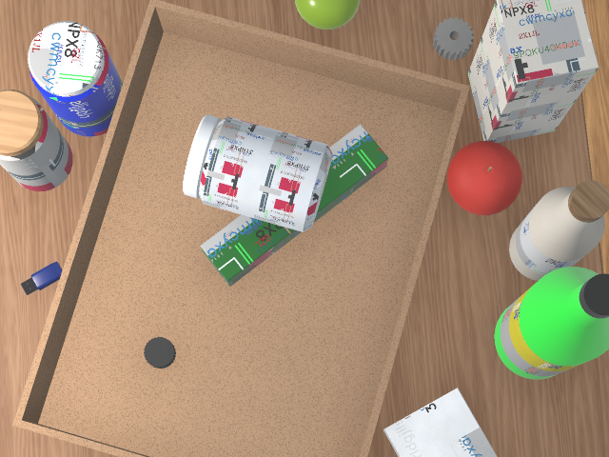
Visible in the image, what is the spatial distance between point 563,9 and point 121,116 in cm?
40.2

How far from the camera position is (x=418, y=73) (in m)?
1.225

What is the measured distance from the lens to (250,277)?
1.265 m

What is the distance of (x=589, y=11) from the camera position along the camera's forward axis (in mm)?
2124

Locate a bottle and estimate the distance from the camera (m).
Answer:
(559, 229), 1.102 m

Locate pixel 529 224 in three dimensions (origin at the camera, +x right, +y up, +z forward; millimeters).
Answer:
(191, 4, 1155)

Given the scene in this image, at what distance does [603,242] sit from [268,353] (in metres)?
0.945

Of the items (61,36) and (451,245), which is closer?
(61,36)

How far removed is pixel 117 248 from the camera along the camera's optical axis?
1270 millimetres

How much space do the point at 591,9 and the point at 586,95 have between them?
5.46 inches

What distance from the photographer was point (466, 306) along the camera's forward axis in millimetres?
1262

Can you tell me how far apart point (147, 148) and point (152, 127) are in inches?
0.83

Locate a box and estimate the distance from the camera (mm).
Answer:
[530, 67], 1090 mm

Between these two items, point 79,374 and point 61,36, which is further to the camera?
point 79,374

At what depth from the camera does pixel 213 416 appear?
1242 millimetres

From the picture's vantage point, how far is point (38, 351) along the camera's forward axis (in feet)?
3.875

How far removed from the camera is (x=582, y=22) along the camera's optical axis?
1.096m

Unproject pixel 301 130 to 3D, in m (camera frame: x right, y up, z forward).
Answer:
(-0.003, 0.092, 1.290)
